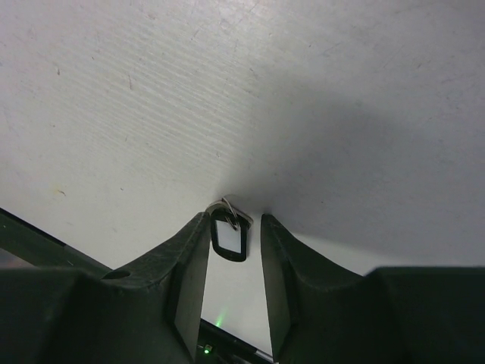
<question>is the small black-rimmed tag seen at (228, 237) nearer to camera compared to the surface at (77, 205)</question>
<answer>Yes</answer>
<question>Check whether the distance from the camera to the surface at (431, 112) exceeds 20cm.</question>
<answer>No</answer>
